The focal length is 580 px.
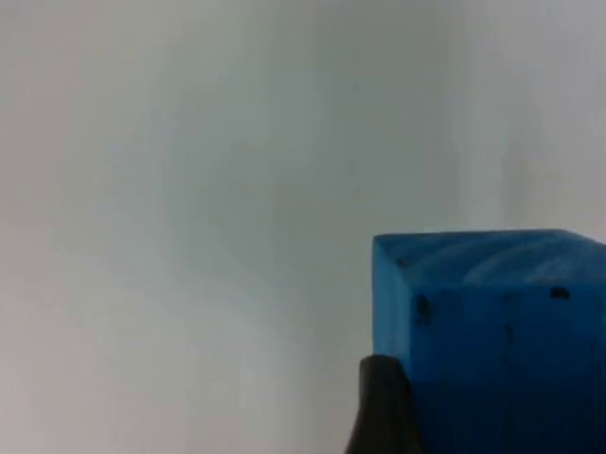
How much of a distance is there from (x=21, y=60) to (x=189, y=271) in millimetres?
108

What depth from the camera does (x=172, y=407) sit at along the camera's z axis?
0.810 ft

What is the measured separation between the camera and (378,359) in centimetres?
11.5

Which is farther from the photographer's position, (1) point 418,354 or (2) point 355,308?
(2) point 355,308

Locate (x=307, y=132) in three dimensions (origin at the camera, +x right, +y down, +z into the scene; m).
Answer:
(0.002, -0.046, 0.237)

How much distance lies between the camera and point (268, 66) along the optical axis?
0.234m

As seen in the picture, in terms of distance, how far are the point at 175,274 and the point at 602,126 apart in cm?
18.6

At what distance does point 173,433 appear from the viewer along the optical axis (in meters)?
0.248

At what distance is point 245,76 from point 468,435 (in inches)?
6.89

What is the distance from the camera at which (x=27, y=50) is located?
0.232 meters

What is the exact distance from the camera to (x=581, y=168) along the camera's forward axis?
0.239 m

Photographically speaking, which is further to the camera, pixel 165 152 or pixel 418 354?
pixel 165 152

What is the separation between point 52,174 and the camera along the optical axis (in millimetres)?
238

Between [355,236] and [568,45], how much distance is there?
0.375 feet

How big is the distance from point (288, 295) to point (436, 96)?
102mm

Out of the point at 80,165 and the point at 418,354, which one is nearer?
the point at 418,354

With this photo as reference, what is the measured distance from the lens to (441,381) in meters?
0.100

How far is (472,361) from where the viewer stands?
0.099 meters

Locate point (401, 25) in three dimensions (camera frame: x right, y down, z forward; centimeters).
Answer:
(4.0, -8.7, 23.2)

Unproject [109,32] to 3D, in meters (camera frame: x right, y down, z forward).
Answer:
(-0.076, -0.084, 0.231)
